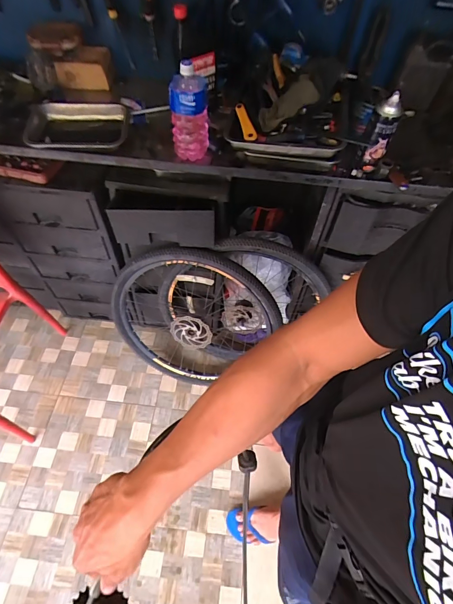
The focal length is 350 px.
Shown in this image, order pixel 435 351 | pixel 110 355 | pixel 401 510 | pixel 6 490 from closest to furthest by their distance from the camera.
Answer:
pixel 435 351, pixel 401 510, pixel 6 490, pixel 110 355

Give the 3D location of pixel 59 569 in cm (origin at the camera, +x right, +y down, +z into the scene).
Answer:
(-54.0, 86.6, 112.3)

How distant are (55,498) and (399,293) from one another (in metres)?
1.401

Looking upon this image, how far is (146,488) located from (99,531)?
2.68 inches

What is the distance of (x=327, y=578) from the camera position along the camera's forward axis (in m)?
0.441

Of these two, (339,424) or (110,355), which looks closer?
(339,424)

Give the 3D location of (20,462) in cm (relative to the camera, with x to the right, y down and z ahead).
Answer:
(-76.3, 59.6, 128.7)

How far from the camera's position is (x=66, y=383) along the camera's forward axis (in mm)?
1452

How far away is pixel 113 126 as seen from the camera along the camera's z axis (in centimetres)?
100.4

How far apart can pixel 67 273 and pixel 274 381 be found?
47.56 inches

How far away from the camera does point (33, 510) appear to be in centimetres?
121.0

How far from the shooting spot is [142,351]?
1423mm

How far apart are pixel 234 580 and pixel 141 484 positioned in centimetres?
104.8

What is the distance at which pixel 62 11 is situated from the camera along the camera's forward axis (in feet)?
3.222

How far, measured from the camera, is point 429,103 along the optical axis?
1.006m

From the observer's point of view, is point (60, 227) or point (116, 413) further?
point (116, 413)

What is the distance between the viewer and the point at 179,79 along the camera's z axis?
778 millimetres

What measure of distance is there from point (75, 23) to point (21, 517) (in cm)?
158.3

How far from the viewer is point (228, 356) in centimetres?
150.6

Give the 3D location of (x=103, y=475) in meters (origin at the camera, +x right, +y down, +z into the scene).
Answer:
(-0.450, 0.637, 1.271)

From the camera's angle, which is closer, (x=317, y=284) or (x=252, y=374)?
(x=252, y=374)

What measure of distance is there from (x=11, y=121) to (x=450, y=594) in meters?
1.203

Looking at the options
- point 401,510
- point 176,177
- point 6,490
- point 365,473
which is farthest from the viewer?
point 6,490
